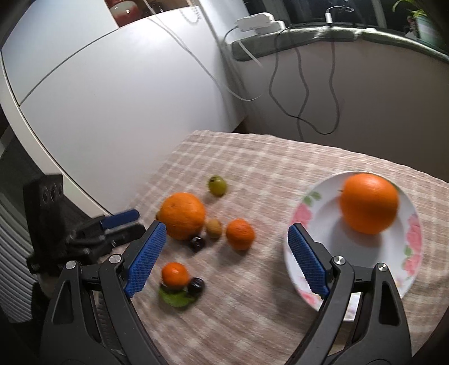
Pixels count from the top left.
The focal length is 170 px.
Q: How broad is the green fruit at (217, 185)?
a. 52 millimetres
b. 35 millimetres
c. 77 millimetres
d. 116 millimetres
A: b
Q: Checking: how far is the green fruit at (217, 185) from the orange at (183, 213)?
a. 166 millimetres
b. 36 millimetres
c. 77 millimetres
A: c
